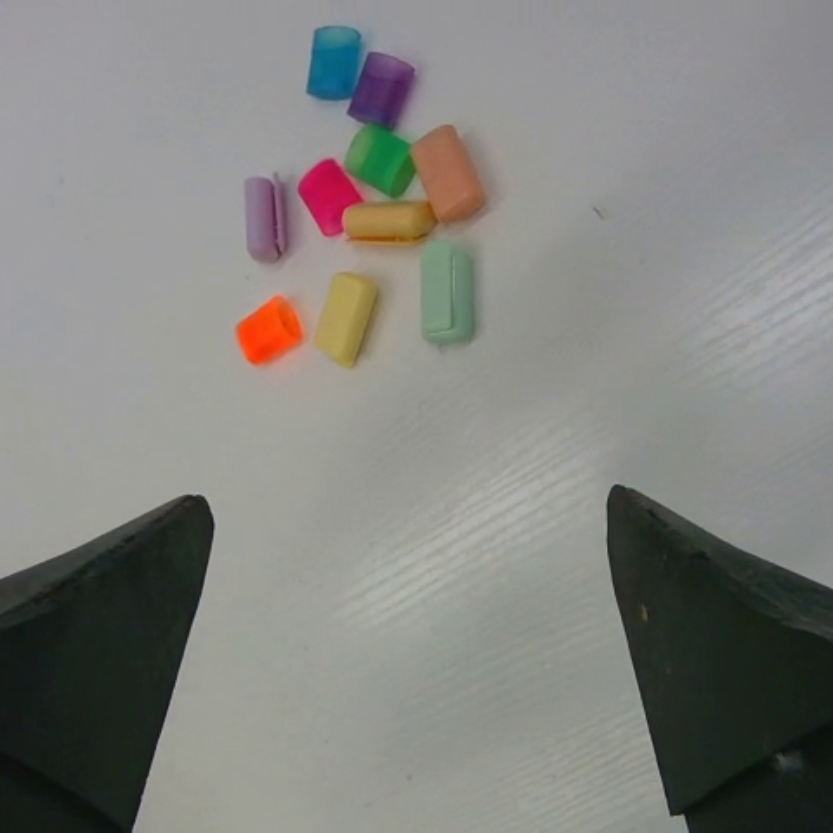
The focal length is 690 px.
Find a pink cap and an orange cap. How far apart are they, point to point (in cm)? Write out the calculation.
Pink cap: at (328, 191), depth: about 33.7 cm
Orange cap: at (271, 330), depth: about 34.9 cm
Offset in the image plane: about 7.4 cm
Depth offset = 34.9 - 33.7 = 1.2 cm
Total distance = sqrt(offset in the image plane^2 + depth offset^2) = sqrt(7.4^2 + 1.2^2) = 7.5 cm
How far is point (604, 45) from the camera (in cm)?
28.9
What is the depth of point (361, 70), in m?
0.34
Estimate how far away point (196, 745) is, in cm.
37.8
